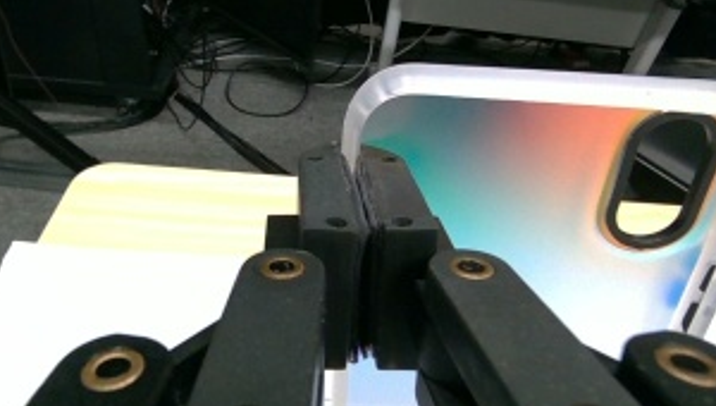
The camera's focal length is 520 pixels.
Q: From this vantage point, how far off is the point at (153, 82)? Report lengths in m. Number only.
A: 1.36
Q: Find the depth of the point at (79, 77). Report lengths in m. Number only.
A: 1.29
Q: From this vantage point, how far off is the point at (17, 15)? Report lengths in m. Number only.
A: 1.15
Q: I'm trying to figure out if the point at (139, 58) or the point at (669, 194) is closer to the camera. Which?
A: point at (669, 194)
